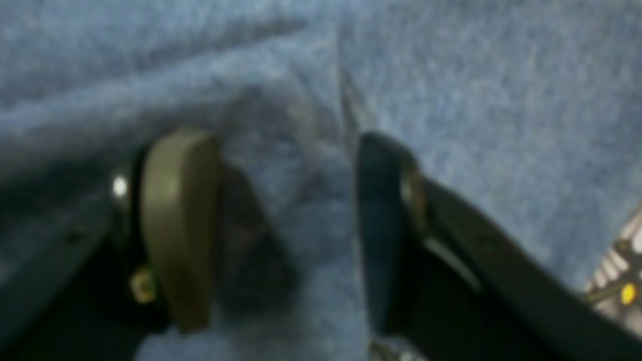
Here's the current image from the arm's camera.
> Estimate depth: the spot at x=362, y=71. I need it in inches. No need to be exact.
about 6 in
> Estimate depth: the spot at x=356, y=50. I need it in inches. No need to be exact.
about 6 in
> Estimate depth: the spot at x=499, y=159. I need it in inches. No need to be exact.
about 6 in
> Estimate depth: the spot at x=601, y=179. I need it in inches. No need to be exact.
about 6 in
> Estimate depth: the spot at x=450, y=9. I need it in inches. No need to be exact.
about 6 in
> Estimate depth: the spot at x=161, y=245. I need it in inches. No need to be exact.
about 3 in
